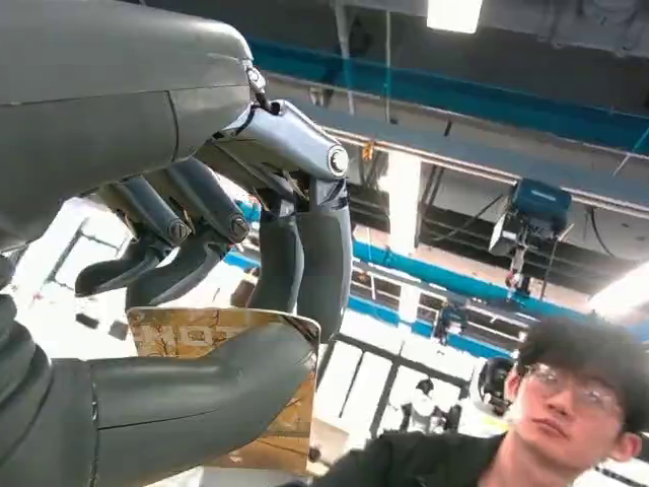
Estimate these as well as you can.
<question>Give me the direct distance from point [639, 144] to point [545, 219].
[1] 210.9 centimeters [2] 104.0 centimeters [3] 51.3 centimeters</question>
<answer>3</answer>
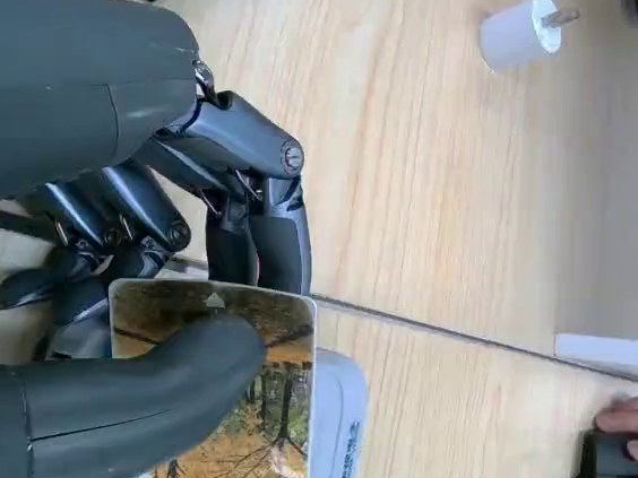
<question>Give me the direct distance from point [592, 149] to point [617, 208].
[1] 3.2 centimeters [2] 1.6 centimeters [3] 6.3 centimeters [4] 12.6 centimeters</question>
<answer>3</answer>
